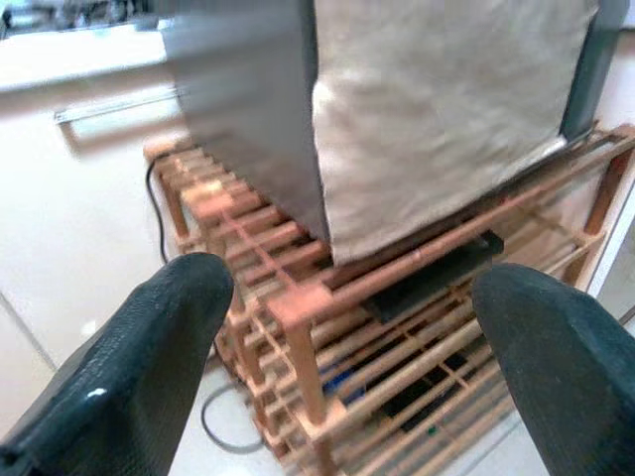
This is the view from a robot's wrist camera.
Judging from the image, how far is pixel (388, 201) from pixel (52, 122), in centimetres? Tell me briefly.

The direct distance between pixel (388, 201) and pixel (52, 122) works out to 52.2 cm.

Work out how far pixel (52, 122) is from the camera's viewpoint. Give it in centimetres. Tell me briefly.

In camera coordinates, pixel (52, 122) has a depth of 57.7 cm.

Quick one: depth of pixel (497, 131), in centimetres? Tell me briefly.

Looking through the camera, pixel (497, 131) is about 37.8 cm away.

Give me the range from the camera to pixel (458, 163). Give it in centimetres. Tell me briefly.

From the lens, pixel (458, 163) is about 36.5 cm away.

